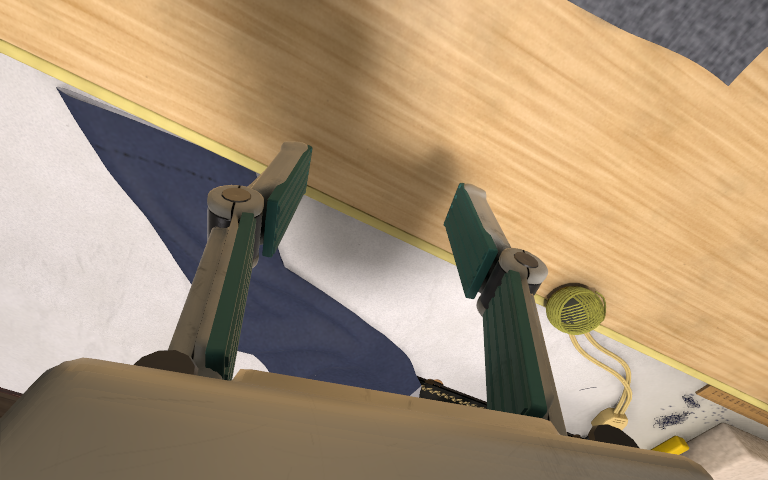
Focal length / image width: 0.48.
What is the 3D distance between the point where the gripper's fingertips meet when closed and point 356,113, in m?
0.123

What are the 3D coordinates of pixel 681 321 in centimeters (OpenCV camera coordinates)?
(28.7, 7.9, 36.9)

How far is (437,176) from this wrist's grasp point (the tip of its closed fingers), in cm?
13.3

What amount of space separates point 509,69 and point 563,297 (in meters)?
0.197

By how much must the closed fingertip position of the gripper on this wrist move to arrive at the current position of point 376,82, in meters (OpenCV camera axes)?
(-0.004, -0.090, 0.086)

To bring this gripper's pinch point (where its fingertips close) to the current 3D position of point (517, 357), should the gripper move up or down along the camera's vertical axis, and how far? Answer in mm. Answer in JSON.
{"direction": "down", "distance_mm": 46}

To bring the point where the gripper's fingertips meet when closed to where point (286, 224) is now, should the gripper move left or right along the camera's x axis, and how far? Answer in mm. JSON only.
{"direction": "left", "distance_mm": 37}

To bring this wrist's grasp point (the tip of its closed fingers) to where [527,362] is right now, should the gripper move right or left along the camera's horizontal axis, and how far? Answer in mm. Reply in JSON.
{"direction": "right", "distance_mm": 36}

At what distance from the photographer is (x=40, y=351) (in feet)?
1.477

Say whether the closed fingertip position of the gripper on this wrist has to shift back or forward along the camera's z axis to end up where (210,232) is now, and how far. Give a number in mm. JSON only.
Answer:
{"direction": "back", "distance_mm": 50}

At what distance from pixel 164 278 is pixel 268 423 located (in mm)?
399

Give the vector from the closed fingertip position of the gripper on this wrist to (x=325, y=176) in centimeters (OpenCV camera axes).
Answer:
(-4.4, -3.2, 12.4)

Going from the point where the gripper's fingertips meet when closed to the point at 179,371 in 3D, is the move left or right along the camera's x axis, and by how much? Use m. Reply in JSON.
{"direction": "left", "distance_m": 0.028}

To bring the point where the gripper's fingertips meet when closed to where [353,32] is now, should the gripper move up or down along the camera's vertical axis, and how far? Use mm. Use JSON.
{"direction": "up", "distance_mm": 115}

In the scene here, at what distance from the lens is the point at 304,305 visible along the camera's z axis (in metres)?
0.399

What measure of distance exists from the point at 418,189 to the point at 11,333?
1.617ft

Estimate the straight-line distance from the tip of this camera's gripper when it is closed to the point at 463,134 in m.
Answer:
0.133

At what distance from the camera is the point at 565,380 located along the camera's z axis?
0.459m

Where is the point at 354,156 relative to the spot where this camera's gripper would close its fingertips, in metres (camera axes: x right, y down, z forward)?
(-0.021, -0.046, 0.114)

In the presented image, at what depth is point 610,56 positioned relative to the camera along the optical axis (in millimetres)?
246
